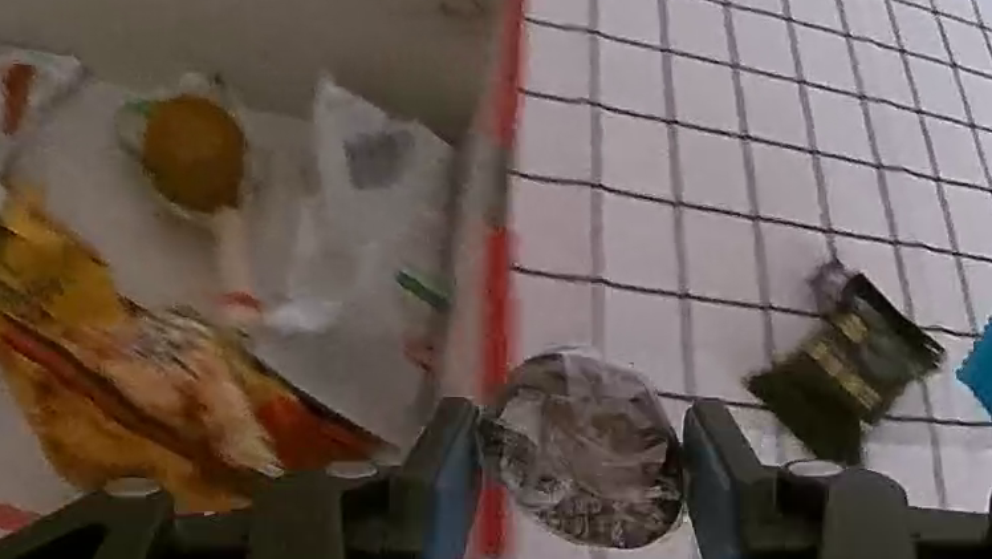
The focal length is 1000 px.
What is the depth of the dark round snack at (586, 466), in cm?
13.5
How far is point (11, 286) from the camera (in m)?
0.29
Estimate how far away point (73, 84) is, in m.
0.37
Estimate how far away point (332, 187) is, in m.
0.35
